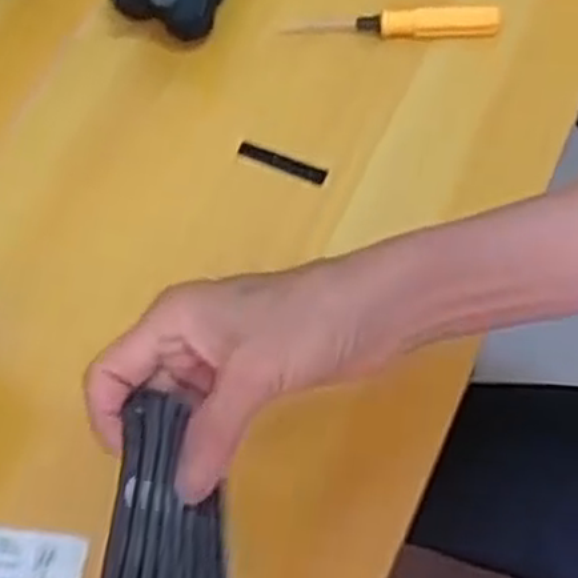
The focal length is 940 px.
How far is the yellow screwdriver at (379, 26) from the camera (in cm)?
55.6
